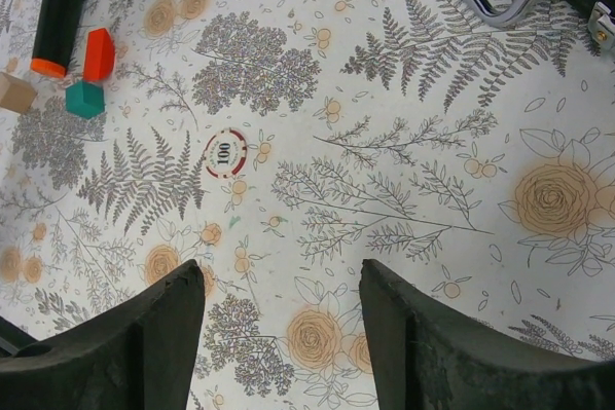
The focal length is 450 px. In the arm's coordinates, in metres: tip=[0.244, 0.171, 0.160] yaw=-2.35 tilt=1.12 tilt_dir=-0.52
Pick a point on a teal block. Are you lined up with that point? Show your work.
Teal block: at (84, 94)
Where the gripper would land if lowered straight down: (399, 281)
Error right in the image ≈ -0.282 m
Error up in the image ≈ 0.181 m
Image right, in the arm's axes = (cos(yaw), sin(yaw)) = (cos(-2.35), sin(-2.35)) = (-0.703, -0.711)
Image up, in the arm's axes = (-sin(yaw), cos(yaw)) = (0.711, -0.703)
Move = error right · image right + error up · image up = -0.282 · (-0.703, -0.711) + 0.181 · (0.711, -0.703) = (0.327, 0.073) m
New position = tip + move = (0.244, 0.171) + (0.327, 0.073) = (0.571, 0.244) m
Length of the move = √(0.327² + 0.073²) = 0.335 m
Lined up (within 0.02 m)? 0.335 ≥ 0.02, so no
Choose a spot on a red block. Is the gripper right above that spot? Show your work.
Red block: at (99, 45)
Where the gripper would land if lowered straight down: (399, 281)
Error right in the image ≈ -0.275 m
Error up in the image ≈ 0.232 m
Image right, in the arm's axes = (cos(yaw), sin(yaw)) = (cos(-2.35), sin(-2.35)) = (-0.703, -0.711)
Image up, in the arm's axes = (-sin(yaw), cos(yaw)) = (0.711, -0.703)
Move = error right · image right + error up · image up = -0.275 · (-0.703, -0.711) + 0.232 · (0.711, -0.703) = (0.358, 0.032) m
New position = tip + move = (0.244, 0.171) + (0.358, 0.032) = (0.602, 0.203) m
Length of the move = √(0.358² + 0.032²) = 0.359 m
Lined up (within 0.02 m)? 0.359 ≥ 0.02, so no
